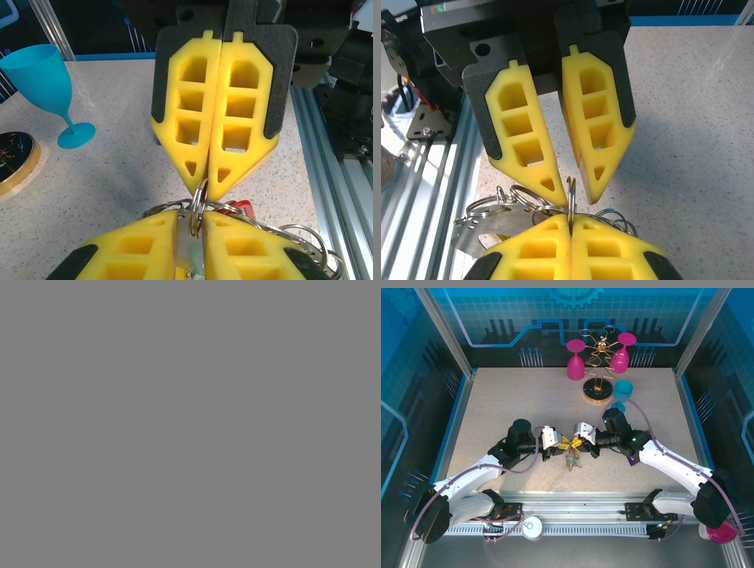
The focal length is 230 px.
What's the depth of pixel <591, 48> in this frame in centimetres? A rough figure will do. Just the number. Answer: 9
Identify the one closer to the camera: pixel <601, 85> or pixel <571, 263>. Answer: pixel <571, 263>
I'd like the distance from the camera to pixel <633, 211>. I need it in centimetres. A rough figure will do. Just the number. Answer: 30
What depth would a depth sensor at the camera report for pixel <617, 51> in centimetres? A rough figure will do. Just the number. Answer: 10
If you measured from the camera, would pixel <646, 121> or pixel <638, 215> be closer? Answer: pixel <638, 215>
